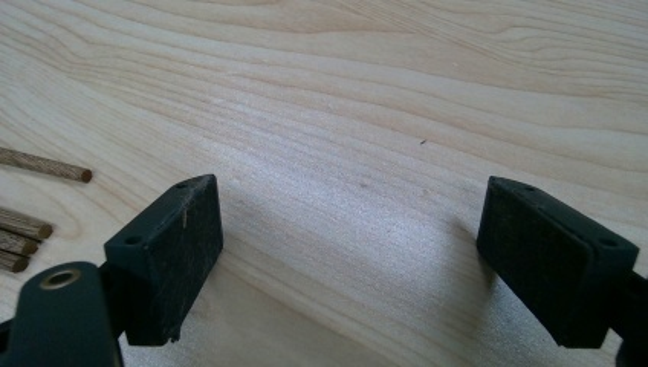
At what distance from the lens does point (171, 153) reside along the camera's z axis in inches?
4.61

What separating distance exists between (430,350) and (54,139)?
0.471 feet

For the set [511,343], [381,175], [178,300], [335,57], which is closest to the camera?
[178,300]

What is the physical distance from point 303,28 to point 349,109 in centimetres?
4.8

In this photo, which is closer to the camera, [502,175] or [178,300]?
[178,300]

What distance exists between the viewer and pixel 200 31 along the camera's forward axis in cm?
14.4

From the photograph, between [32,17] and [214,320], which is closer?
[214,320]

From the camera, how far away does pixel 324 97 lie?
12.9cm

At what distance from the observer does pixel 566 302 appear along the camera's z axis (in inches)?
2.57

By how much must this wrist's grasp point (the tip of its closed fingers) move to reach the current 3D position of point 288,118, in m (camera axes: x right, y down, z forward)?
(-0.022, -0.033, 0.012)

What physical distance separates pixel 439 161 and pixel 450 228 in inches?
0.97

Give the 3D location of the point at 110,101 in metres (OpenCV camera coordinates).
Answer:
(-0.081, -0.032, 0.127)

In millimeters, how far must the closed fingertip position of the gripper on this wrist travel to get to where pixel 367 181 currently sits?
11

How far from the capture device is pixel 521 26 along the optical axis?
14.6cm

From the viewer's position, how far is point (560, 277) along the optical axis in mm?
67

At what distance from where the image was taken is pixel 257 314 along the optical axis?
9.5 centimetres

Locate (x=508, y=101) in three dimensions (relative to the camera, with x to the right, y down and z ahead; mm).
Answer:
(72, -32, 128)

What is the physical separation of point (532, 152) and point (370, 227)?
0.067m

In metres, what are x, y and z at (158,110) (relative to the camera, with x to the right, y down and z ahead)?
(-0.062, -0.028, 0.125)

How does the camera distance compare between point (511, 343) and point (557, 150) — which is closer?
point (511, 343)

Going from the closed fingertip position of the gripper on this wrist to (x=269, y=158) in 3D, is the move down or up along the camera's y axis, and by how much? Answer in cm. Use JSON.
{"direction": "up", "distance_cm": 1.7}

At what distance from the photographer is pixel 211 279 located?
0.323ft

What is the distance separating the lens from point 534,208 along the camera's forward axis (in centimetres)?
7.3

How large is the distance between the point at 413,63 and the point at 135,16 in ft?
0.409

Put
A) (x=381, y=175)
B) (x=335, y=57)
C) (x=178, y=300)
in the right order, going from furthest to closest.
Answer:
(x=335, y=57)
(x=381, y=175)
(x=178, y=300)

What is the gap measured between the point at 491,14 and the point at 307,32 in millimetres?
84

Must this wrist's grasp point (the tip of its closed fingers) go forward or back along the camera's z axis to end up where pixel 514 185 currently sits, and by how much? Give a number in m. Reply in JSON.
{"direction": "back", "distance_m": 0.028}
